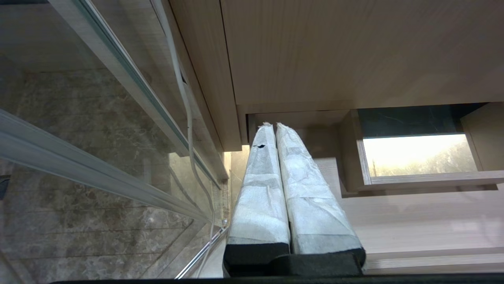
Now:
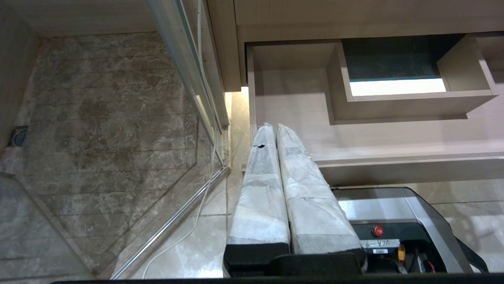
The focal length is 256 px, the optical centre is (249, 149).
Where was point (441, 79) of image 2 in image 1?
[464, 135]
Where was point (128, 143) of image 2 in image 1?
[119, 198]
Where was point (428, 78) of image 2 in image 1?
[450, 134]
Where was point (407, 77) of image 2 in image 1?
[427, 135]
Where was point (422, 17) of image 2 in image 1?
[454, 93]
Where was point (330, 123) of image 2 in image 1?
[342, 195]
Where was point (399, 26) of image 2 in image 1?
[426, 100]
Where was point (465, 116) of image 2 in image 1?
[495, 187]
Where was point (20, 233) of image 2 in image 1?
out of view
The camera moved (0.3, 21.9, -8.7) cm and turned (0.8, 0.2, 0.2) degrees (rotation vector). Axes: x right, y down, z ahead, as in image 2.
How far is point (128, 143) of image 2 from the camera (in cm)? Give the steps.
Same point in image 1: (119, 198)
Lens distortion: small
Corrected for the turn = (119, 198) rotated by (-0.8, -0.2, -0.2) degrees = (118, 202)
Disparity in y = 202 - 143 = 59 px
Pixels from centre = 202 - 149 = 53 px
Depth = (focal length · move down - pixels from centre · move ahead) / disparity = (256 · 21.9 - 53 · (-8.7)) / 59 = (5606.4 - (-461.1)) / 59 = 6067.5 / 59 = 102.8 cm
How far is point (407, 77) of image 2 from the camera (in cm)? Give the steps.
Same point in image 1: (427, 135)
Lens distortion: small
Corrected for the turn = (427, 135) rotated by (-0.8, -0.2, -0.2) degrees = (426, 138)
Disparity in y = 138 - 77 = 61 px
Pixels from centre = 138 - 149 = -11 px
Depth = (focal length · move down - pixels from centre · move ahead) / disparity = (256 · 21.9 - (-11) · (-8.7)) / 61 = (5606.4 - 95.7) / 61 = 5510.7 / 61 = 90.3 cm
